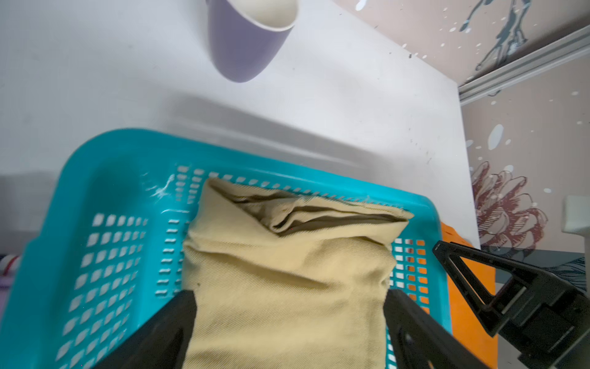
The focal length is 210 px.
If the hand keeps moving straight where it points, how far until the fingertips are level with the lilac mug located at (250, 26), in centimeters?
15.7 cm.
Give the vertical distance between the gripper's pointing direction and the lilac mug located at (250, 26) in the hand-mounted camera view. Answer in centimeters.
Up by 11.9 cm.
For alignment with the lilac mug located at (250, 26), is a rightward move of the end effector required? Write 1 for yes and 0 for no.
0
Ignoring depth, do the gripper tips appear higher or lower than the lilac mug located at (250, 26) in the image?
Lower.
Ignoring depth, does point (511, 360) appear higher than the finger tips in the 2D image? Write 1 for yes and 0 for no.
0.
